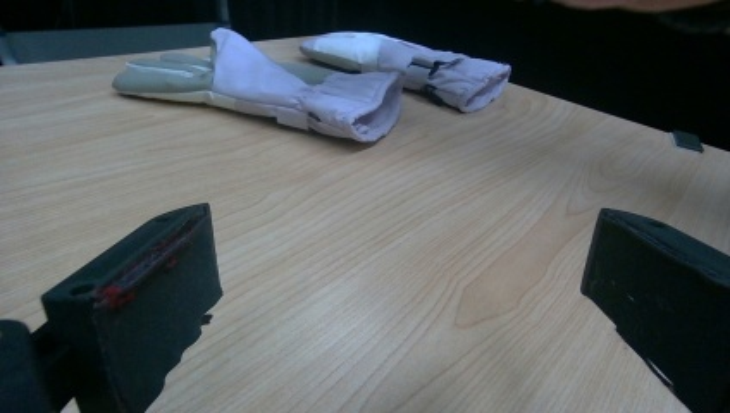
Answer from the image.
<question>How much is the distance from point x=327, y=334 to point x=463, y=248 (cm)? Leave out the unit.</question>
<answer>9.1</answer>
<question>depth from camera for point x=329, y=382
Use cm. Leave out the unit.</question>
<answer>13.5</answer>
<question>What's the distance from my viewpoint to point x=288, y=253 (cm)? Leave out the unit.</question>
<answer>18.7</answer>
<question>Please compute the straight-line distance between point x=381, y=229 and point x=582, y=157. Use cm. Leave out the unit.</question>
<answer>21.1</answer>
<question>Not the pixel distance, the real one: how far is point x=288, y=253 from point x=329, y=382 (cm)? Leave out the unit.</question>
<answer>7.1</answer>
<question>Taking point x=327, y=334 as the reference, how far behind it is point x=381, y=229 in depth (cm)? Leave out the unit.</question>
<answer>5.9</answer>
